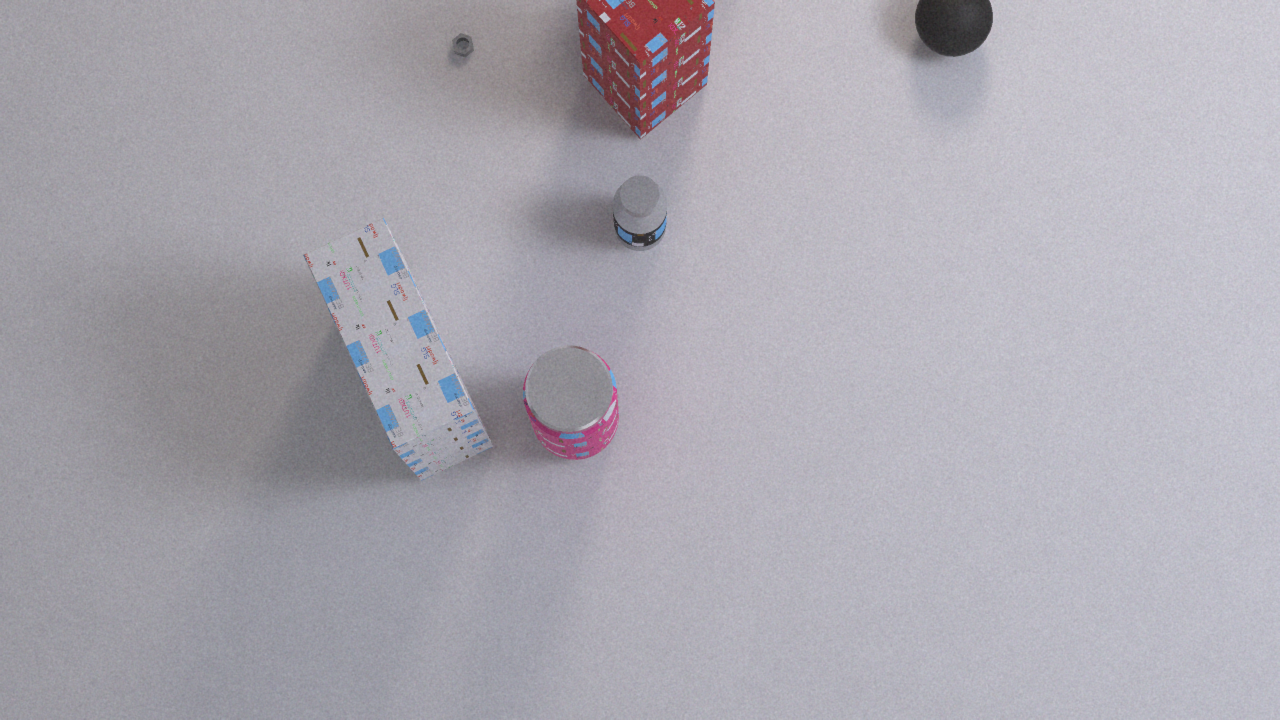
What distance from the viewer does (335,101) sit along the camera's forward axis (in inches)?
68.21

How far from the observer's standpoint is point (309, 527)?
1.673 metres

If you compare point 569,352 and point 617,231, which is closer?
point 569,352

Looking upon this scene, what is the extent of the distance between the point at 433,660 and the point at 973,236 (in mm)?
547

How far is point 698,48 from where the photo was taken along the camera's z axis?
63.56 inches

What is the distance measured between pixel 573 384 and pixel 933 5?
1.429 ft

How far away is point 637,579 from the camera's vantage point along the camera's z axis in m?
1.665

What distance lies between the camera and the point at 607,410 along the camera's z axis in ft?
5.077

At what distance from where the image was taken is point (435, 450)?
62.03 inches

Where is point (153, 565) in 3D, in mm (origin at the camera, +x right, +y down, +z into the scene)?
(-382, 161, 1668)

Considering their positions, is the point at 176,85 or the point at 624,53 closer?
the point at 624,53

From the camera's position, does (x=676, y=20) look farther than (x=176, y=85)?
No

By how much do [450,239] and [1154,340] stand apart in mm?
569

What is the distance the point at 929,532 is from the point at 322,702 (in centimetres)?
49.2

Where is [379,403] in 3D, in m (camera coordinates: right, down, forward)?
(-0.183, 0.031, 1.492)

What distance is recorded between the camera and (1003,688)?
165.0 cm

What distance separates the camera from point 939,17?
1684 mm
